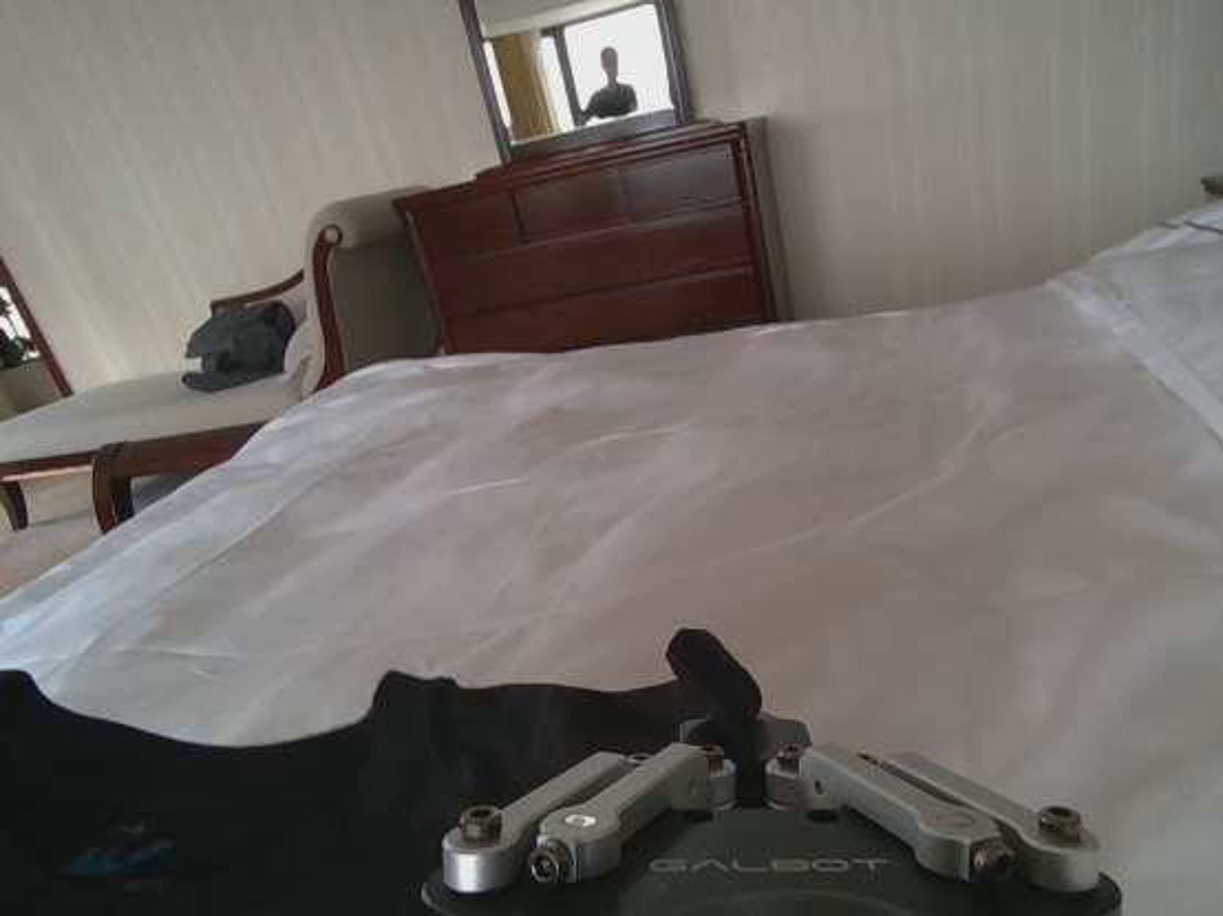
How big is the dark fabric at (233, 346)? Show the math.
Actual size ≈ 37.3 cm
Edges: (191, 357), (292, 332)
Size in pixels = sqrt((292 - 191)^2 + (357 - 332)^2) = 104 px
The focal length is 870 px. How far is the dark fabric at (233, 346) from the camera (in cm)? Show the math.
Depth = focal length * actual size / size in pixels = 870 * 37.3 / 104 = 312.0 cm
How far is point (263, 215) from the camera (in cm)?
336.9
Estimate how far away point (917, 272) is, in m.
3.045
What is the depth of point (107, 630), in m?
0.696
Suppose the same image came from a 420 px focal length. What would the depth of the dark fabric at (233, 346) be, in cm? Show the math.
Depth = focal length * actual size / size in pixels = 420 * 37.3 / 104 = 150.6 cm
